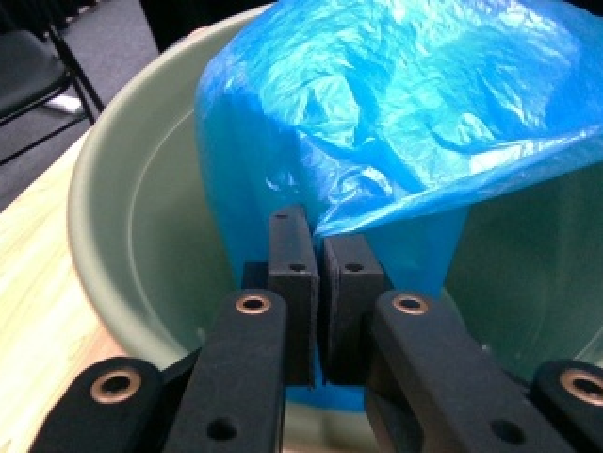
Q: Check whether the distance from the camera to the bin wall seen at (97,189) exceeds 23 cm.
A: No
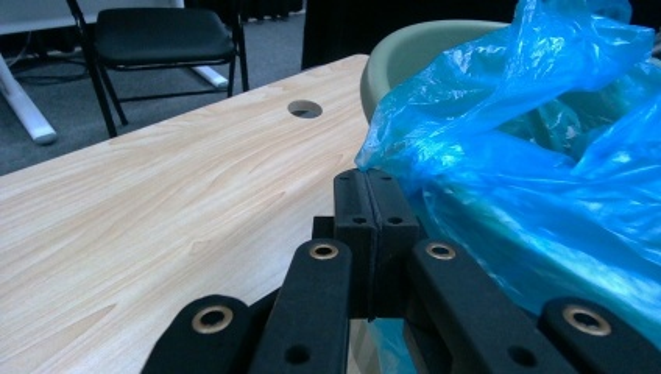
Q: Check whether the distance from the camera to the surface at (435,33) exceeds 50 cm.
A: No
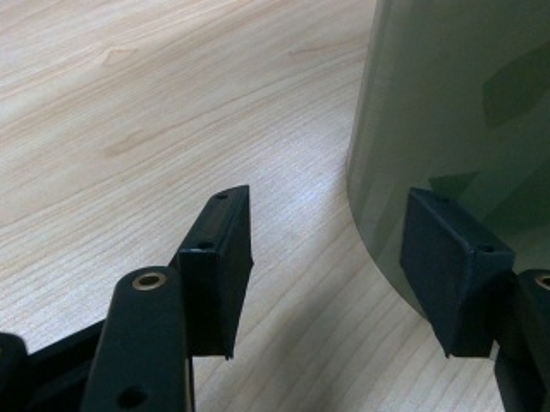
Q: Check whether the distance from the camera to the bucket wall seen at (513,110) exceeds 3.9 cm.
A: Yes
